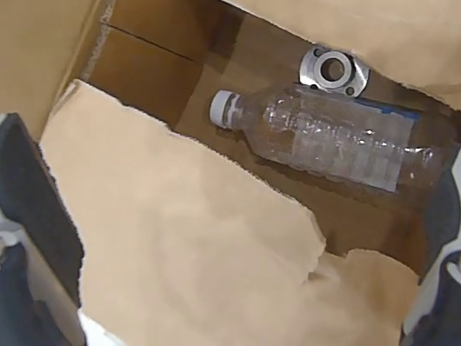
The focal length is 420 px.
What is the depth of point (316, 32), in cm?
23.8
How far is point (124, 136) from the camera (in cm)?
21.9
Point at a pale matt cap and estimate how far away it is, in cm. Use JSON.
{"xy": [222, 108], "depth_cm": 33.2}
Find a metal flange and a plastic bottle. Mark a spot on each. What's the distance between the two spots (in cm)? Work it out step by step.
Metal flange: at (332, 71), depth ≈ 34.6 cm
Plastic bottle: at (337, 149), depth ≈ 31.5 cm
Difference across the image ≈ 6.3 cm
Depth difference = 34.6 − 31.5 = 3.1 cm
Straight-line distance = √(difference across the image² + depth difference²) = √(6.3² + 3.1²) = 7.0 cm
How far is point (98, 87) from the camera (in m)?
0.25
